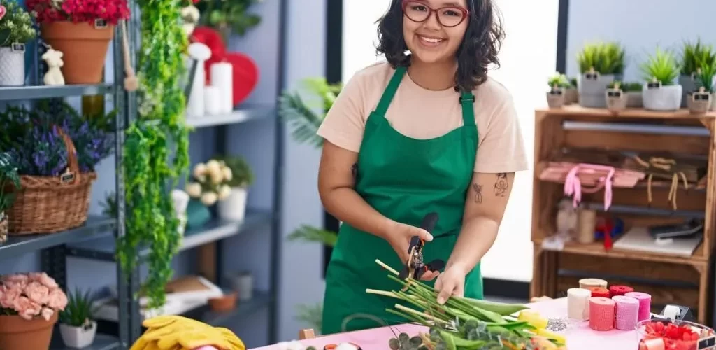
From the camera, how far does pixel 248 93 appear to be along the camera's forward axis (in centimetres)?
394

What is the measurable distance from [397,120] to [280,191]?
1.87 meters

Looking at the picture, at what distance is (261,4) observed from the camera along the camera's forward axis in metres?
4.04

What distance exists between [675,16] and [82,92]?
2.19m

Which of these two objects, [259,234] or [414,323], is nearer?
[414,323]

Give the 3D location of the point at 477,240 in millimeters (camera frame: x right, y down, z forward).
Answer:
(288, 157, 2176)

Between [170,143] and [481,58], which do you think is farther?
[170,143]

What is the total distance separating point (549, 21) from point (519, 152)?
5.13 feet

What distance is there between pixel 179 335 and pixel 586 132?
229 centimetres

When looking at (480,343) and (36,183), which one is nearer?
(480,343)

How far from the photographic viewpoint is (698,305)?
3.48 metres

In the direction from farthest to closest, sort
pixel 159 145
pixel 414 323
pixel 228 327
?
pixel 228 327, pixel 159 145, pixel 414 323

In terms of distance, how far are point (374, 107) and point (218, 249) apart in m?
2.17

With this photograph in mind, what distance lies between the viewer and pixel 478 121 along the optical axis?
2283mm

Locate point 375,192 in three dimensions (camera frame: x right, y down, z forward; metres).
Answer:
(0.05, 0.04, 2.31)

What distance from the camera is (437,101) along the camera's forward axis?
2297 millimetres

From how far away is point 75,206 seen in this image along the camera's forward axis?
2869 millimetres

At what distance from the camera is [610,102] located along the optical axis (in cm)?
327

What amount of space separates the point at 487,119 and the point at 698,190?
1508 millimetres

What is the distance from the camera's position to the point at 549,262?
3.66 meters

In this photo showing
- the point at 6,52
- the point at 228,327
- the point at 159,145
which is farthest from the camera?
the point at 228,327

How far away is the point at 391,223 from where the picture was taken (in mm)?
2166

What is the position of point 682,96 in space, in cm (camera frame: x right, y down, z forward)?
(119, -29, 334)
